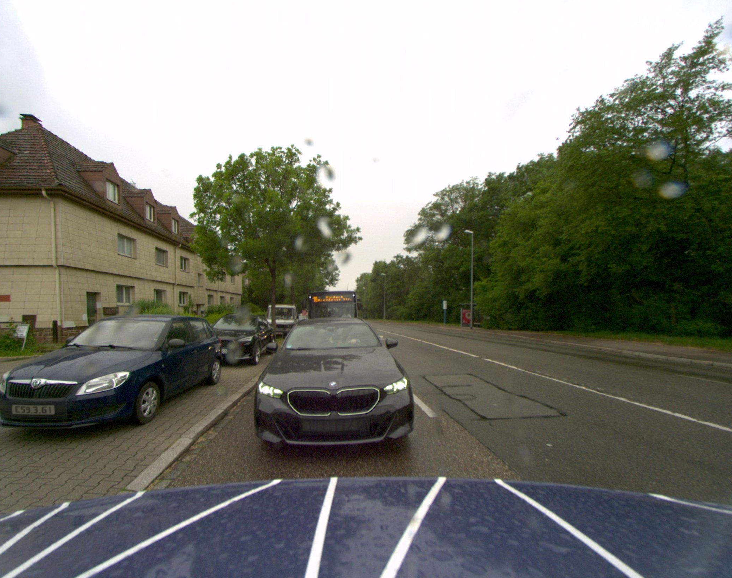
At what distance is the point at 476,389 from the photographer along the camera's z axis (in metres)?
6.98

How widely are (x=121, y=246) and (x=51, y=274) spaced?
4.65 metres

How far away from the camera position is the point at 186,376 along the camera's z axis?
5.01 m

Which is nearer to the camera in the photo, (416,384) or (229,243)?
(416,384)

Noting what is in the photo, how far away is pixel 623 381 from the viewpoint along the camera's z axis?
7989 millimetres

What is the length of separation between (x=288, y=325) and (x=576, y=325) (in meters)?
21.0

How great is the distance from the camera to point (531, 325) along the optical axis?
29.3 m

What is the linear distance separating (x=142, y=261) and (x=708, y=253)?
27.8 m

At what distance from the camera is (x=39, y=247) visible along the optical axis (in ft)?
38.1

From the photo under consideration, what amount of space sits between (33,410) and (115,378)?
78cm

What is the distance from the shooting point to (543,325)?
27.6m

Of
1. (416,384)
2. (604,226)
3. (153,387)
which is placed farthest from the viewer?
(604,226)

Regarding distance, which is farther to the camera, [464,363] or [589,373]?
[464,363]

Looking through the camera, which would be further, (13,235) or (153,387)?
(13,235)

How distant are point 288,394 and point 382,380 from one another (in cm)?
113

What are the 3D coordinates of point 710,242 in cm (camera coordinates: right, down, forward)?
(1442, -185, 1539)

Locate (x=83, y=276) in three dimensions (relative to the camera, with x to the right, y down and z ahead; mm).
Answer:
(-12523, -572, 13024)

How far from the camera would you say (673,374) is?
363 inches

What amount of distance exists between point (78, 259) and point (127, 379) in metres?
13.1

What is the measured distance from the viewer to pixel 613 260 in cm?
1680

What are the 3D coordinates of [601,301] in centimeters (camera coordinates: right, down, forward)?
(1492, 93, 2232)

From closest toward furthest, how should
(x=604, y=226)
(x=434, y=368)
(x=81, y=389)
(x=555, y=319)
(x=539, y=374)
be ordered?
(x=81, y=389) → (x=539, y=374) → (x=434, y=368) → (x=604, y=226) → (x=555, y=319)

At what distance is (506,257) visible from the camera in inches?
1199
